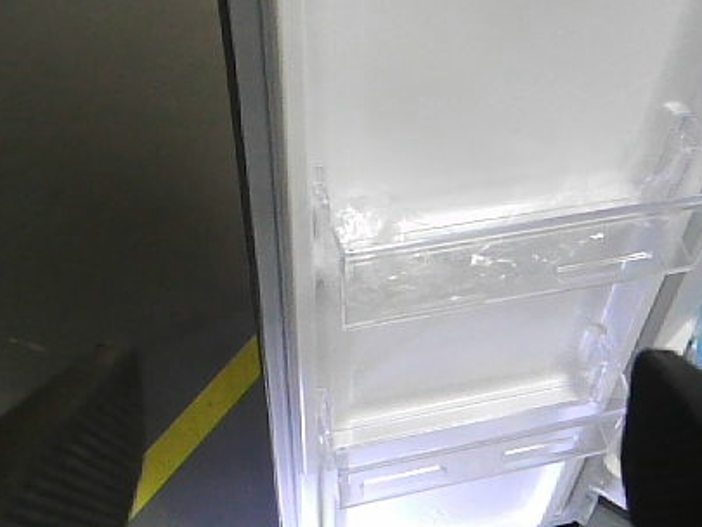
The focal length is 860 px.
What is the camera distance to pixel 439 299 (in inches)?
22.93

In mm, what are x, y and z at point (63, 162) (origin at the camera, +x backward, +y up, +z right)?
(-1706, 199, -559)

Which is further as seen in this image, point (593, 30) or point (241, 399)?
point (241, 399)

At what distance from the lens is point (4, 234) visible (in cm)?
158.1

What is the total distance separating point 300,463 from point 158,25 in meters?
1.427

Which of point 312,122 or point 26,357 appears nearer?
point 312,122

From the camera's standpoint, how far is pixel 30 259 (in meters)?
1.540

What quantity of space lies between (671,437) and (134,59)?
1945 millimetres

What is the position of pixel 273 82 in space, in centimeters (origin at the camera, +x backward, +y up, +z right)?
(-47.7, 10.1, -4.3)

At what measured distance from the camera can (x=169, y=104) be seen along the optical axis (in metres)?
1.810

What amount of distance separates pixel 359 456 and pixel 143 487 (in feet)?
1.954

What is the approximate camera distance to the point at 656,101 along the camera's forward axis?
2.005ft

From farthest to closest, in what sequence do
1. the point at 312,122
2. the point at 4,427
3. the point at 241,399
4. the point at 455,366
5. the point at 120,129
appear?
1. the point at 120,129
2. the point at 241,399
3. the point at 455,366
4. the point at 312,122
5. the point at 4,427

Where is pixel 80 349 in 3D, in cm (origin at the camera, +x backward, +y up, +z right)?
(-140.6, -13.4, -42.5)

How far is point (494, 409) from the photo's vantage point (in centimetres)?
79.7

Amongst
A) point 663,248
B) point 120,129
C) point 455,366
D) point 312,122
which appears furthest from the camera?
point 120,129

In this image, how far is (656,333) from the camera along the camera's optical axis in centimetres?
78.7

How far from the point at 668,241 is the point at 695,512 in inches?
22.27

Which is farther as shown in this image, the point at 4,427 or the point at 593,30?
the point at 593,30

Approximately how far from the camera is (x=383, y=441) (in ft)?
2.530

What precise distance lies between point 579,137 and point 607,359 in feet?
0.854

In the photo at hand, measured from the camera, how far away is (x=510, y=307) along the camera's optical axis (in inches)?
29.61

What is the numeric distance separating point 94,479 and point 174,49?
6.352 ft
